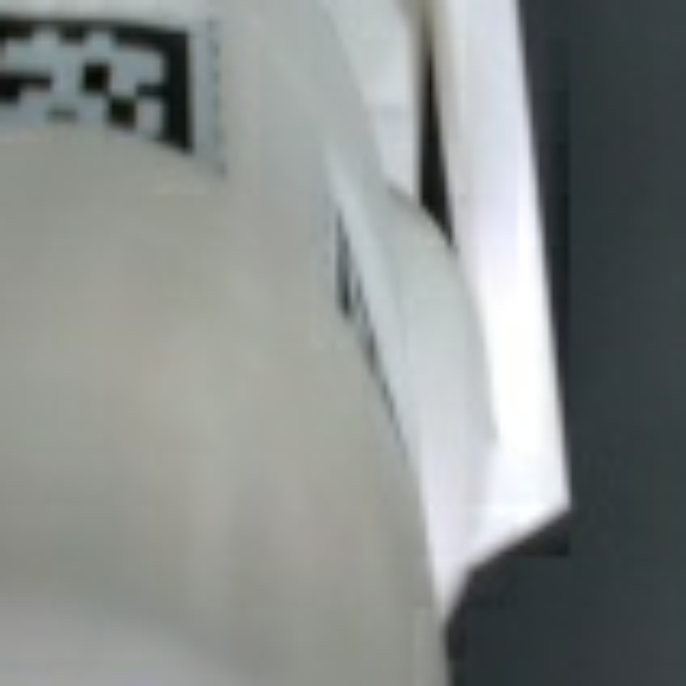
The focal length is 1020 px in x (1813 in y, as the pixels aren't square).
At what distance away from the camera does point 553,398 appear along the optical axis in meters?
0.320

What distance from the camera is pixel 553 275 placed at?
1.139ft

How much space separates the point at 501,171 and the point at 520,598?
0.100 m

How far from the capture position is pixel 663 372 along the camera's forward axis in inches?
14.15

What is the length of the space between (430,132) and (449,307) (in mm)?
118

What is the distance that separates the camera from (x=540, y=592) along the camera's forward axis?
36.4 cm

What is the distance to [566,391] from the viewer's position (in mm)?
354

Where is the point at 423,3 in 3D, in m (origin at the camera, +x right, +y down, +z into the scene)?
(0.025, -0.059, 0.315)

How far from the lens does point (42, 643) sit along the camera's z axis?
0.079 m

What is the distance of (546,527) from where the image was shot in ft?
1.183

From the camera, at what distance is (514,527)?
0.324 meters

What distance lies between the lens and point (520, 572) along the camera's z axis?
362 mm

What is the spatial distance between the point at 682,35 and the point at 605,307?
0.057 meters

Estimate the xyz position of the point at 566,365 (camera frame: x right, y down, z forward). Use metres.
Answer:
(0.078, 0.004, 0.353)

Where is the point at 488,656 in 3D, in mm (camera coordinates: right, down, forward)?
(52, 63, 364)
